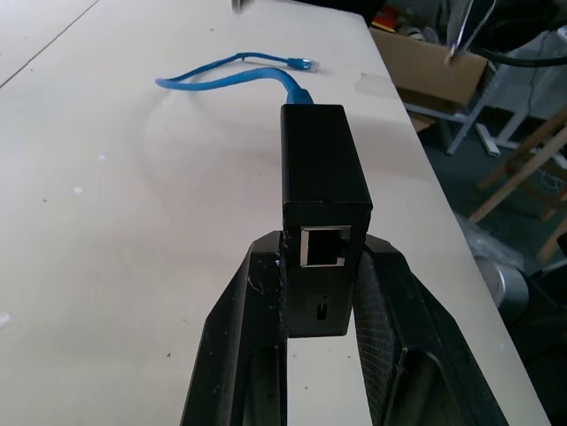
Report the depth value at point column 300, row 73. I need it in m. Leave out the unit.
0.389
depth from camera for point column 391, row 271
I need it in m. Leave out the unit.
0.074
Compute the norm of the vector from point column 391, row 271 to point column 278, row 59. I need it in m. Leave out the unit.
0.371
What distance is point column 192, row 155 from the camera at? I need it in m. Leave out the unit.
0.269
Need the closer of point column 119, row 232 and point column 368, row 212 to the camera.
point column 368, row 212
Camera-wise, point column 278, row 59 or point column 305, row 96, which is closer?
point column 305, row 96
